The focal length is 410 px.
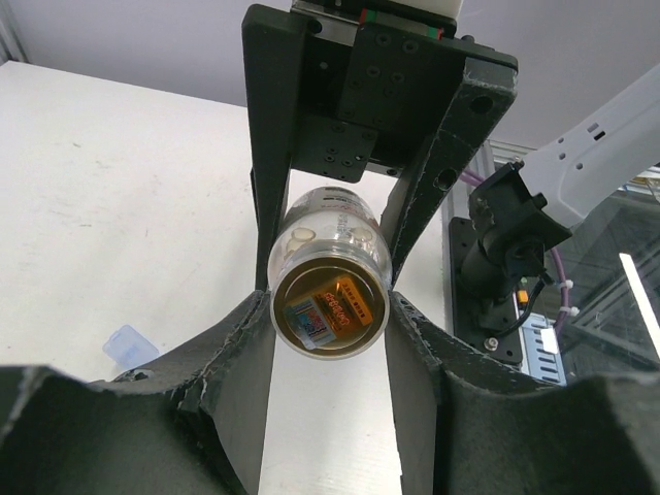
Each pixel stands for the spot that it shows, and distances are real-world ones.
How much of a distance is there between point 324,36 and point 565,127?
628mm

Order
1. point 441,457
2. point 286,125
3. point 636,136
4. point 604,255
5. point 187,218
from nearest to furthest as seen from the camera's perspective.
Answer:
point 441,457, point 286,125, point 636,136, point 187,218, point 604,255

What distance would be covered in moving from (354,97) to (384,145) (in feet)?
0.125

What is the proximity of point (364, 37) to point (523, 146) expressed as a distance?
623 mm

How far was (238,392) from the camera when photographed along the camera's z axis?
0.090 meters

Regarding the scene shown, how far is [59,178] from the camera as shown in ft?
1.620

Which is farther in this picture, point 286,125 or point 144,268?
point 144,268

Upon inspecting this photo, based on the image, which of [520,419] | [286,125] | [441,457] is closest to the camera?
[520,419]

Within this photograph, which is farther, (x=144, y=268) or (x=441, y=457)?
(x=144, y=268)

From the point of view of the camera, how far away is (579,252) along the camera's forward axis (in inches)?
21.23

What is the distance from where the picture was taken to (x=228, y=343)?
0.306 ft

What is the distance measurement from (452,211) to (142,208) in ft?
1.302

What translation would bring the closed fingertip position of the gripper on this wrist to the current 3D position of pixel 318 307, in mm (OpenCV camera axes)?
(-4, 0, -17)

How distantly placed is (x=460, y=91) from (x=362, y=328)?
90 mm

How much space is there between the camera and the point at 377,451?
13.56 inches

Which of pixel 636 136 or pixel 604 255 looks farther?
pixel 604 255

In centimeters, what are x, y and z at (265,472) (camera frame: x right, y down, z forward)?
(-5.2, 17.8, 32.3)

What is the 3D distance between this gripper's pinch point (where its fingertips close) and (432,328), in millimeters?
51

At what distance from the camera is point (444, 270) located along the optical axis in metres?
0.482

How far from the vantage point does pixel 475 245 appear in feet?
1.420

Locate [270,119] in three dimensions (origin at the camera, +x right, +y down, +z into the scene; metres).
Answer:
(-0.024, -0.052, 0.159)

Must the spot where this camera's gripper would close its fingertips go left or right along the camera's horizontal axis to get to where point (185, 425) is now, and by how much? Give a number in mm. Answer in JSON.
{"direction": "left", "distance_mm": 22}

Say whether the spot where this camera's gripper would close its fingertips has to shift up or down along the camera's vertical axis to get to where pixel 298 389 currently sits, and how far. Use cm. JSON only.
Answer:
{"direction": "down", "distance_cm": 10.8}

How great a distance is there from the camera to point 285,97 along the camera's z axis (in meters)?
0.154

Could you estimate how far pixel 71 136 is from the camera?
0.545 meters

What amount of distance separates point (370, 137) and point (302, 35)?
63 mm

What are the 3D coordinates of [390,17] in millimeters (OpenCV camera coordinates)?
(22, -85, 145)
